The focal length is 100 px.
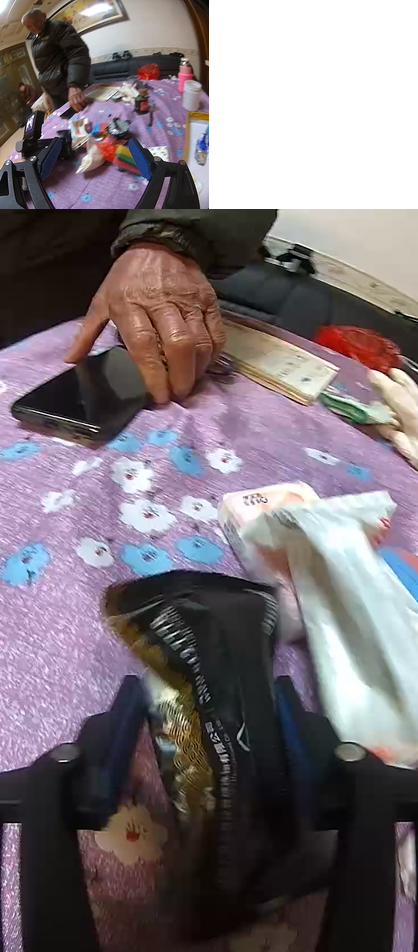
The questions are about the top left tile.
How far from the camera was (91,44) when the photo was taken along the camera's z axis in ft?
5.511

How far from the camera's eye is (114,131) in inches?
10.03

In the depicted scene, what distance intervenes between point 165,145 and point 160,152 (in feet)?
0.150

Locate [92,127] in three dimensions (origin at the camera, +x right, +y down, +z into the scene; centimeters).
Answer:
(-4.5, 8.6, 36.9)

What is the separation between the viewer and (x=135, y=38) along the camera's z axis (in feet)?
4.358

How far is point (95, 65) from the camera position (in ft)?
5.722

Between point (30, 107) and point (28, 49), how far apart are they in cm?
211.0

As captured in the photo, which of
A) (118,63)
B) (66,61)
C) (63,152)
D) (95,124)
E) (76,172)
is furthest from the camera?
(118,63)

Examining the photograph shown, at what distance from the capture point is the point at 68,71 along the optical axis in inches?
21.59

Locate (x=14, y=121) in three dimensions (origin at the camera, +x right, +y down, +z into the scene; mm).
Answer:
(-2718, 461, 2048)

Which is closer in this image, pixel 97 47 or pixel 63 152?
pixel 63 152

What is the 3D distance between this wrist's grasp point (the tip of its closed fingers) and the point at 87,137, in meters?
0.168

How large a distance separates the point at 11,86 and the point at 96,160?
131.67 inches

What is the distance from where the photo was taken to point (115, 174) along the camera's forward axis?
0.191 m

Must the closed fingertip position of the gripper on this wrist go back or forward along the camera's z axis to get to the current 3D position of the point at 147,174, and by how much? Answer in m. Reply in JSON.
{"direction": "back", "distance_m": 0.064}

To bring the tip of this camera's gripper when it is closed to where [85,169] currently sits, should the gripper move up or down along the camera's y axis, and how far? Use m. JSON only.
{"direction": "down", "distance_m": 0.102}

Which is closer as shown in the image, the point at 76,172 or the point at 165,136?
the point at 76,172

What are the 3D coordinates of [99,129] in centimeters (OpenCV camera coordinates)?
(-1.4, 7.6, 29.3)

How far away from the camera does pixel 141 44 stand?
4.433 feet

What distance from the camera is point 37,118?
207 mm

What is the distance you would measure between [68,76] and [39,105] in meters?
1.339

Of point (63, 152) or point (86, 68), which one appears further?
point (86, 68)

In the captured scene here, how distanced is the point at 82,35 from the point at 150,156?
2.161 meters

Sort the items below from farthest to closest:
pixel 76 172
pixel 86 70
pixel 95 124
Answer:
pixel 86 70
pixel 95 124
pixel 76 172

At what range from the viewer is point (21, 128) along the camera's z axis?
208.2cm

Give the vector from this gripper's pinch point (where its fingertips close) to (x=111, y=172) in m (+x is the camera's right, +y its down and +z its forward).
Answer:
(0.033, 0.118, 0.072)

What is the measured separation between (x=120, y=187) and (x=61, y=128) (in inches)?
13.58
